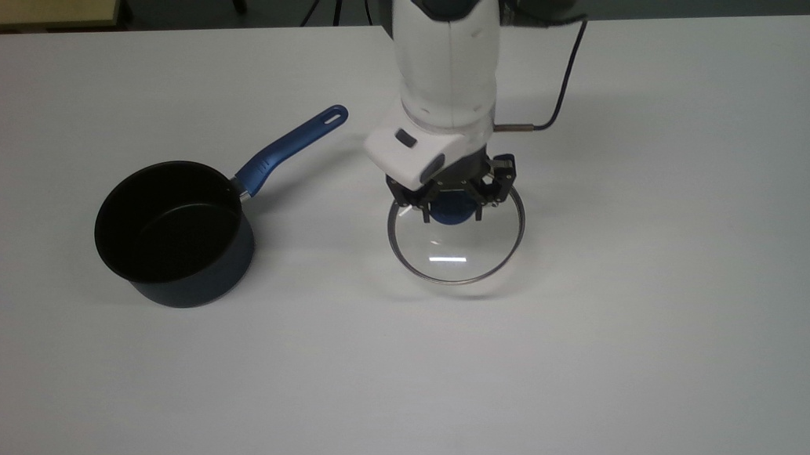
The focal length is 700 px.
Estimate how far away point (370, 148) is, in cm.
62.8
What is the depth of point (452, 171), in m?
0.685
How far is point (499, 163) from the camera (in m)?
0.745
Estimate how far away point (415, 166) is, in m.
0.617
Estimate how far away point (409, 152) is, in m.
0.620
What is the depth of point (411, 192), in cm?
78.5
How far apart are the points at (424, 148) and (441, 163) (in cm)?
2.4
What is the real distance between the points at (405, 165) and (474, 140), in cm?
6.8
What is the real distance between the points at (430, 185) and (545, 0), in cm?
23.2
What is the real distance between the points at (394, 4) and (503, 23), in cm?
13.8
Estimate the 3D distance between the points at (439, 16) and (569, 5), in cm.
16.1
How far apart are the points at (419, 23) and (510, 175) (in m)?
0.254
